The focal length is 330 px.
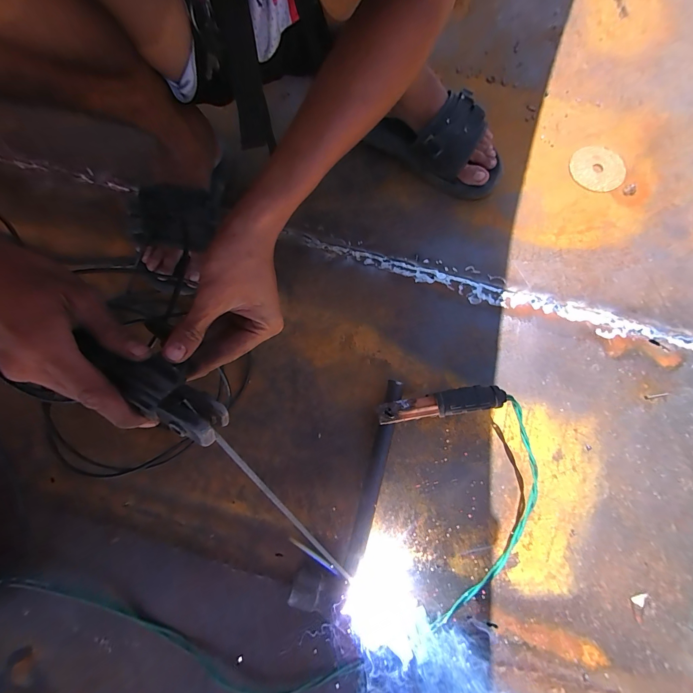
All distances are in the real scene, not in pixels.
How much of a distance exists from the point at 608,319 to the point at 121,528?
2.251 ft

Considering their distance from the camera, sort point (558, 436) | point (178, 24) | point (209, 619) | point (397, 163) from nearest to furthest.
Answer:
1. point (178, 24)
2. point (209, 619)
3. point (558, 436)
4. point (397, 163)

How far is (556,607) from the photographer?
0.38 m

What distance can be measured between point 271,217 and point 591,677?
58.2 cm

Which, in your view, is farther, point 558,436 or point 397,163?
point 397,163

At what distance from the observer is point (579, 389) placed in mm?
439

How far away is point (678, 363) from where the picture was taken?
0.45m

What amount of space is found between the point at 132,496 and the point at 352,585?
285 mm

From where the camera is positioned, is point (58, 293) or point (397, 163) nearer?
point (58, 293)

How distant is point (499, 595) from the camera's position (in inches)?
14.91

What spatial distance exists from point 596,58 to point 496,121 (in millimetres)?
222

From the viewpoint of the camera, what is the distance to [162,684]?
357 millimetres

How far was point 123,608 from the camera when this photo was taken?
1.202 ft

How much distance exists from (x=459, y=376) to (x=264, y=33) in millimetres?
447

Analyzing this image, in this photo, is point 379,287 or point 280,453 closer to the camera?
point 280,453

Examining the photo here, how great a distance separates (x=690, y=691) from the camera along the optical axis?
358 mm

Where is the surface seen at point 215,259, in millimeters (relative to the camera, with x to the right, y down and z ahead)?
(-98, -65, 245)

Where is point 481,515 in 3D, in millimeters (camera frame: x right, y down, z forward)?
(166, 208, 402)

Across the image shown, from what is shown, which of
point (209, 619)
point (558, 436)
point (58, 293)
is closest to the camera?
point (58, 293)

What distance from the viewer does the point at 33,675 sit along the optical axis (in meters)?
0.36

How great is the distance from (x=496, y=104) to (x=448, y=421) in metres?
0.53

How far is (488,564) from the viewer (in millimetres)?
387

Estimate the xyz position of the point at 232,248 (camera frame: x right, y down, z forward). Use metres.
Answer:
(-0.086, -0.074, 0.247)
